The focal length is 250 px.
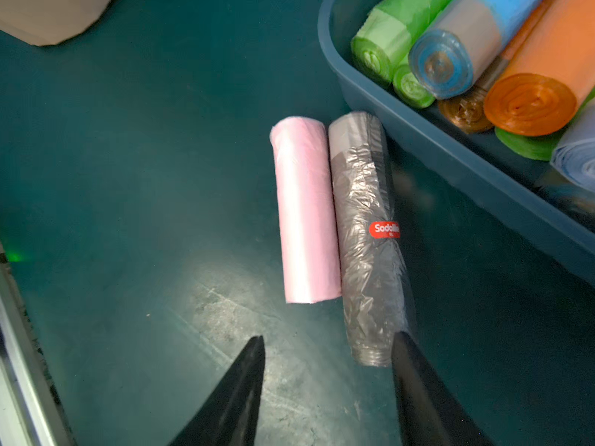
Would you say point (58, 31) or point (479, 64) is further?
point (58, 31)

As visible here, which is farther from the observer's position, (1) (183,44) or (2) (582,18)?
(1) (183,44)

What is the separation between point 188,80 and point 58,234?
194 mm

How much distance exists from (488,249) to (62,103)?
1.482ft

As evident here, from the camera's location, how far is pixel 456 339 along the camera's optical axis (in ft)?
0.571

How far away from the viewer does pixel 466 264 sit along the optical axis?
0.181m

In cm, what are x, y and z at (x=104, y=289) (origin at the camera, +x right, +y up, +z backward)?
(-17.4, -5.6, -24.4)

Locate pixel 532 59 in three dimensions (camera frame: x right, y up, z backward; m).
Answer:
(0.126, 0.082, -0.121)

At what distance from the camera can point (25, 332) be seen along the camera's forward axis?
25.3 cm

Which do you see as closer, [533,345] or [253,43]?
[533,345]

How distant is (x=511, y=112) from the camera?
140 mm

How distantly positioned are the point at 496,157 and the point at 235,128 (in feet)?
0.753

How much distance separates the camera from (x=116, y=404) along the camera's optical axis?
0.221 meters

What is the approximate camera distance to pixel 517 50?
0.137m

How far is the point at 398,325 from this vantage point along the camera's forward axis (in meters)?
0.147

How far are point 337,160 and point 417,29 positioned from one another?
112 mm

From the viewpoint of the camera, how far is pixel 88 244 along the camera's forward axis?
0.842ft

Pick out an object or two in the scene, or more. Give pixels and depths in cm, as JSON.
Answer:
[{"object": "grey roll", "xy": [370, 238], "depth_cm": 16.0}, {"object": "pink roll", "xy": [305, 216], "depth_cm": 17.7}]
